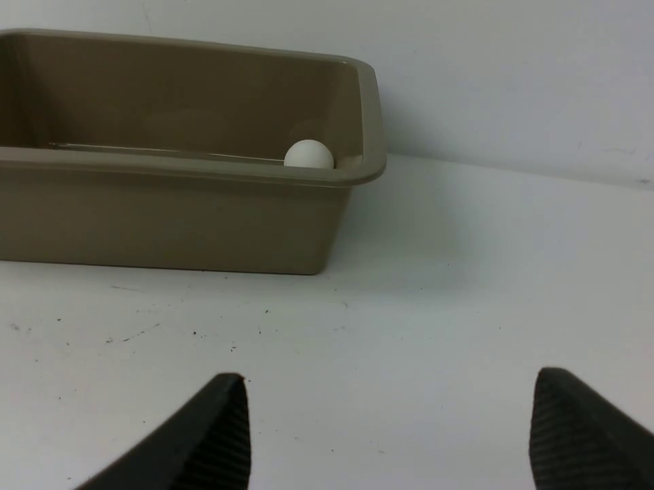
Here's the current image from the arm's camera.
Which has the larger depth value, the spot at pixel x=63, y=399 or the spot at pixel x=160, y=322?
spot at pixel x=160, y=322
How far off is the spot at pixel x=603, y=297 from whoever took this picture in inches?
16.2
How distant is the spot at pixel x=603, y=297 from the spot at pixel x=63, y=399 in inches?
13.2
